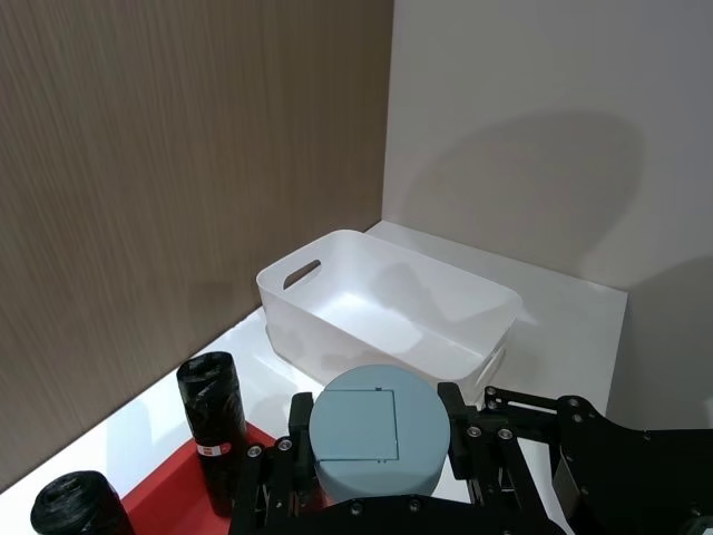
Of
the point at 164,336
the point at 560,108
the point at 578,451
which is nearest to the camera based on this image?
the point at 578,451

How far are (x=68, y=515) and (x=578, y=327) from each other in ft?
2.14

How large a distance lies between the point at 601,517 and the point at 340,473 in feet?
0.37

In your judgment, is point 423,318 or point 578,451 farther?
point 423,318

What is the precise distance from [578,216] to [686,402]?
0.39m

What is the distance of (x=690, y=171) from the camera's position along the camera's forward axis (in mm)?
625

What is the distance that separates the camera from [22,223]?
1.248 ft

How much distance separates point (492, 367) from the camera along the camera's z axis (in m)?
0.53

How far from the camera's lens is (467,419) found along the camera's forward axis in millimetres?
168

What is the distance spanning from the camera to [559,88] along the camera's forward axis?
26.33 inches

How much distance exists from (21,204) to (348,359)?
0.34 m

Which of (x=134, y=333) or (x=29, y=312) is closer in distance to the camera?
(x=29, y=312)

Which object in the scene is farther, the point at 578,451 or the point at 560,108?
the point at 560,108

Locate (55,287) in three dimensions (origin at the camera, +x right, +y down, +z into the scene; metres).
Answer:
(-0.292, 0.025, 0.419)

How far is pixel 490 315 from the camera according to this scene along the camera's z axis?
0.59 metres

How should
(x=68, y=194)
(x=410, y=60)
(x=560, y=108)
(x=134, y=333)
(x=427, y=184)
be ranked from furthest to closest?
(x=427, y=184), (x=410, y=60), (x=560, y=108), (x=134, y=333), (x=68, y=194)

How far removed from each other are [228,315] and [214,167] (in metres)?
0.22

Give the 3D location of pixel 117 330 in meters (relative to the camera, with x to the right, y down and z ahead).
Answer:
(-0.272, 0.078, 0.492)

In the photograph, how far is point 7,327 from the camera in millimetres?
394

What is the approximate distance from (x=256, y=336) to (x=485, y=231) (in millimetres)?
469

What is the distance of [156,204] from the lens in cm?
48.7

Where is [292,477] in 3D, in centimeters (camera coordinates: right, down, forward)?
(-2.3, 7.5, 15.1)

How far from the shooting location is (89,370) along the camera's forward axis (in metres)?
0.48
